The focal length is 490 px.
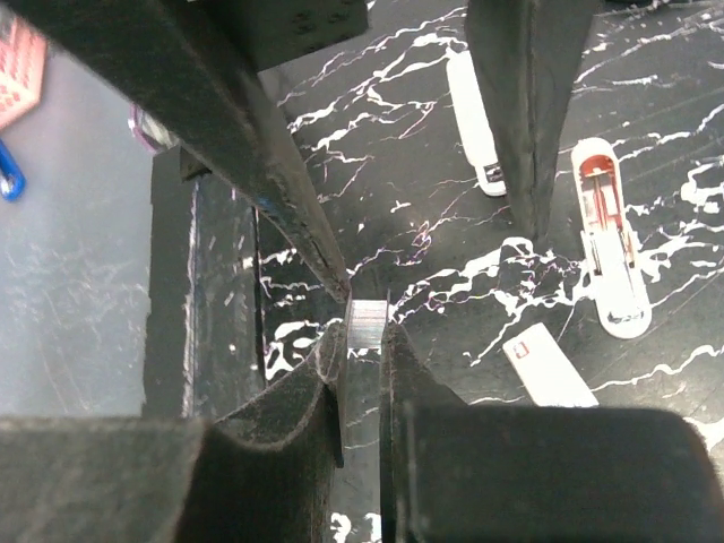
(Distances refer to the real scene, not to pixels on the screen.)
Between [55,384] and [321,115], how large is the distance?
364 mm

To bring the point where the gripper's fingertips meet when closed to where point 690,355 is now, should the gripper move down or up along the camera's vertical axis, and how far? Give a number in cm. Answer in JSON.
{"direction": "down", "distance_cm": 2.7}

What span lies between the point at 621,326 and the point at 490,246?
98mm

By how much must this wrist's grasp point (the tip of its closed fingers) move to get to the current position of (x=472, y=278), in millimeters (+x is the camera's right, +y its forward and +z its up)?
(73, 179, 14)

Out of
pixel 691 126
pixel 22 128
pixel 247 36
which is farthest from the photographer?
pixel 22 128

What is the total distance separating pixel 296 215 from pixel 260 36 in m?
0.049

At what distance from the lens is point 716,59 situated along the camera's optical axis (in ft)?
0.991

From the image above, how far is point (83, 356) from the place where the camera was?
48.6 cm

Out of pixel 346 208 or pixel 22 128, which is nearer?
pixel 346 208

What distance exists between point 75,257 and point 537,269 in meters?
0.488

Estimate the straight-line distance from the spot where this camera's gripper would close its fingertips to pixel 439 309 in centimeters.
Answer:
19.0

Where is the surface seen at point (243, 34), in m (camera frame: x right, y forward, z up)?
(-0.030, 0.128, 0.061)

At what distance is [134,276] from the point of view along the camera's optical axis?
1.606ft

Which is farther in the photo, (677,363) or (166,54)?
(677,363)

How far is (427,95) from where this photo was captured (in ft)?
1.315

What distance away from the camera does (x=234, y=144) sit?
0.109m

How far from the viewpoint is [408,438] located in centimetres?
3.3

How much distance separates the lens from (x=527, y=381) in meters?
0.271

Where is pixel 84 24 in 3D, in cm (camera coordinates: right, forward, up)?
(-4.4, 8.1, 4.0)

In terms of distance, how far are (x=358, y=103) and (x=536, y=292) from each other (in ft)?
0.771

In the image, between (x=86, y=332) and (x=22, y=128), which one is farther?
(x=22, y=128)

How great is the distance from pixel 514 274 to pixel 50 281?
50.3 cm

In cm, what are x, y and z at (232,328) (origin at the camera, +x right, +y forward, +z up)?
(-10.6, 41.2, -4.7)

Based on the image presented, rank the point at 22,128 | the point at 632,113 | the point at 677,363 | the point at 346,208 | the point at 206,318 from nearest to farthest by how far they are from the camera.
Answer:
the point at 677,363, the point at 632,113, the point at 346,208, the point at 206,318, the point at 22,128

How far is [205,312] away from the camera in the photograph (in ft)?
1.418

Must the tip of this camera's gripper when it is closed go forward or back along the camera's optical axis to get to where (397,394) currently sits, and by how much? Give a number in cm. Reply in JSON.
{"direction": "back", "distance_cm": 6.1}

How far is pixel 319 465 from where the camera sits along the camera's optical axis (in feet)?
0.199
